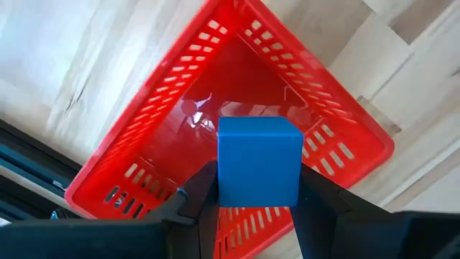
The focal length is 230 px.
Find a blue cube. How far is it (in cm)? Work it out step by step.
Pixel: (259, 161)
Edge pixels: (218, 162), (300, 162)
Size in the image = 300 - 218 = 82 px
True size ≈ 3.0 cm
Distance = focal length · true size / size in the image = 230 · 3.0 / 82 = 8.4 cm
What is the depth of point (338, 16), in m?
0.141
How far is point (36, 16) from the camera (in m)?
0.146
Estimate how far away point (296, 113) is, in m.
0.164
